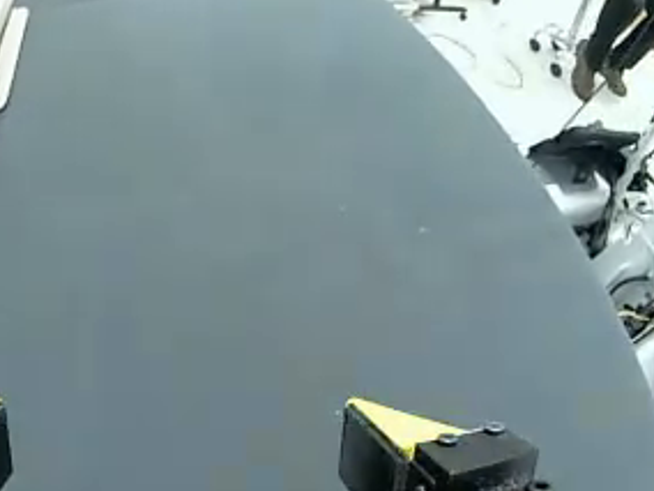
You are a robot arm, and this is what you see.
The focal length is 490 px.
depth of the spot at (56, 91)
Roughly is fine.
14 in.
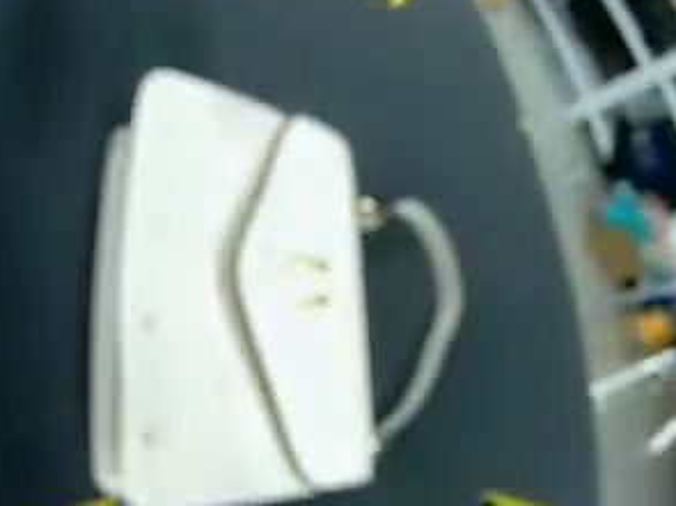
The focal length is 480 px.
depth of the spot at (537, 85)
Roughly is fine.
101 in.
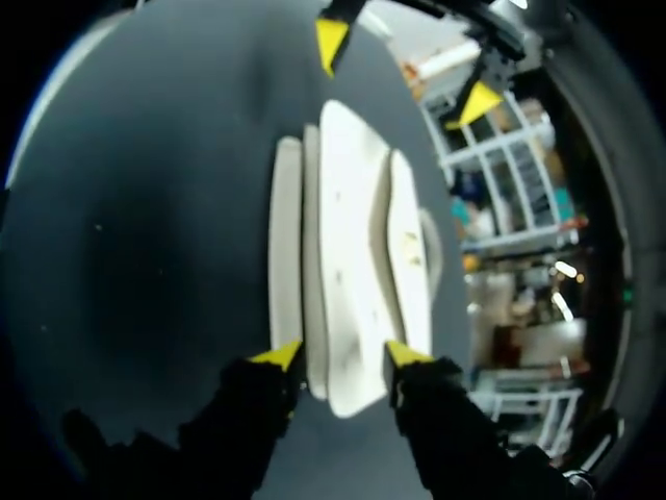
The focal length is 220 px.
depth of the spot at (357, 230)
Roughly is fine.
5 in.
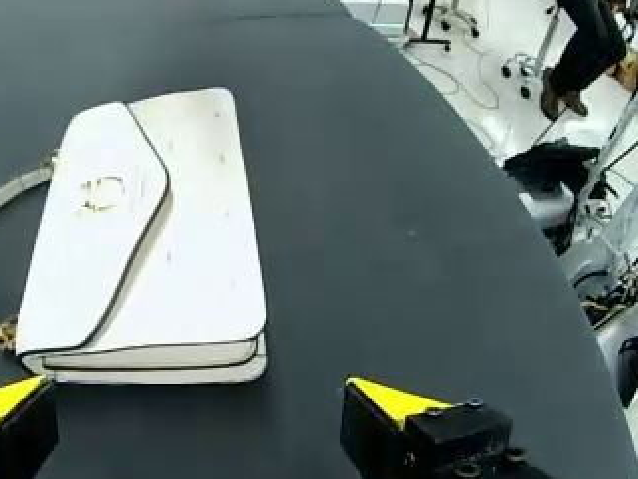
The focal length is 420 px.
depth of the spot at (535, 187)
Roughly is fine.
43 in.
